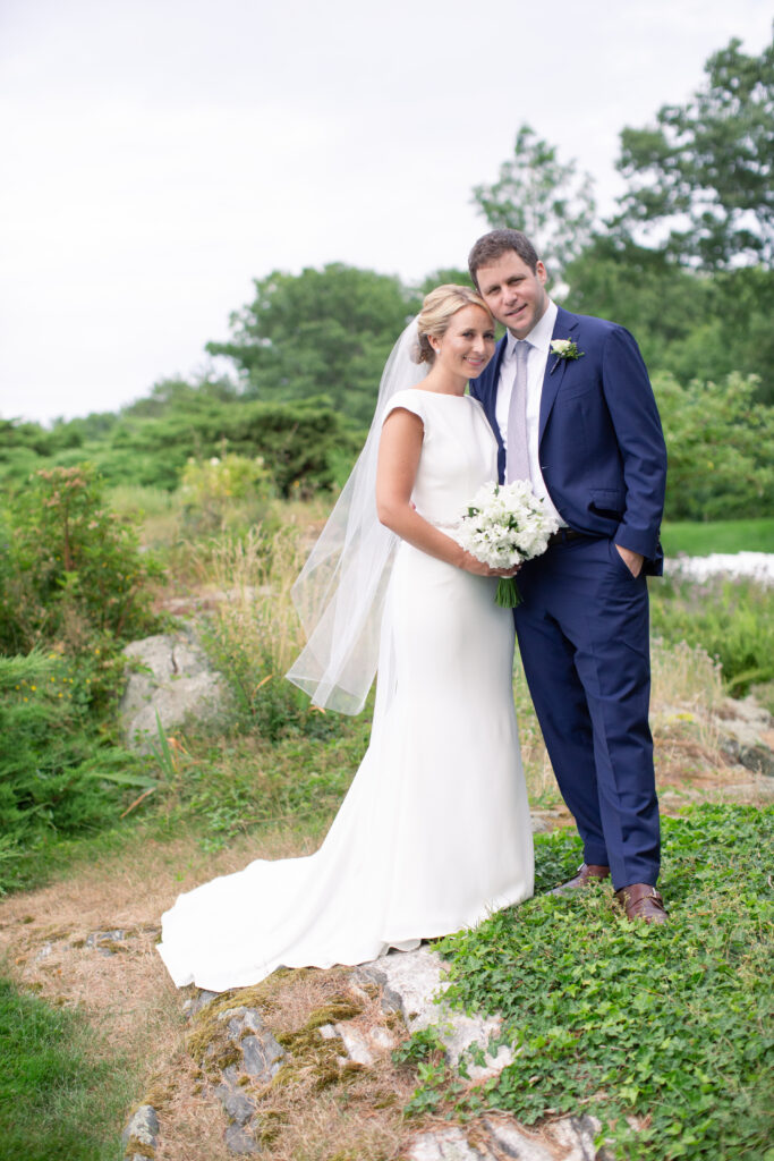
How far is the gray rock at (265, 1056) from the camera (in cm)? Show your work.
Opposite edges: (264, 1032), (264, 1081)
Physical span ≈ 17.4 cm
Apparent span = 1081 − 1032 = 49 px
Focal length ≈ 910 px
Distance from the camera = focal length × physical span ÷ apparent span = 910 × 17.4 ÷ 49 = 323.1 cm
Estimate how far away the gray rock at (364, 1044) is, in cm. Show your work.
Opposite edges: (335, 1033), (395, 1040)
Physical span ≈ 20.7 cm
Apparent span = √((395 − 335)² + (1040 − 1033)²) = 60 px
Distance from the camera = focal length × physical span ÷ apparent span = 910 × 20.7 ÷ 60 = 313.9 cm
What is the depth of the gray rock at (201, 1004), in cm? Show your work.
Opposite edges: (187, 1016), (214, 992)
Physical span ≈ 15.2 cm
Apparent span = √((214 − 187)² + (1016 − 992)²) = 36 px
Distance from the camera = focal length × physical span ÷ apparent span = 910 × 15.2 ÷ 36 = 384.2 cm
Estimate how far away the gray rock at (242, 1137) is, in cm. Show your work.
Opposite edges: (226, 1144), (258, 1144)
Physical span ≈ 10.3 cm
Apparent span = 258 − 226 = 32 px
Distance from the camera = focal length × physical span ÷ apparent span = 910 × 10.3 ÷ 32 = 292.9 cm
